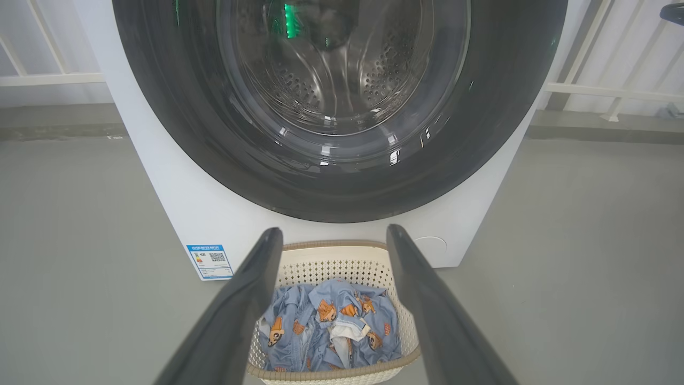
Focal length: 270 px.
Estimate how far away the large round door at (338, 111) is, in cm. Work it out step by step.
True span ≈ 44.5 cm
Edge pixels: (154, 111), (526, 111)
Span in pixels = 526 − 154 = 372 px
Depth = focal length × true span ÷ span in pixels = 270 × 44.5 ÷ 372 = 32.3 cm
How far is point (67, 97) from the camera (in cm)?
105.7
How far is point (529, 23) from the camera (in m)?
0.27
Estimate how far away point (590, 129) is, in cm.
124.0
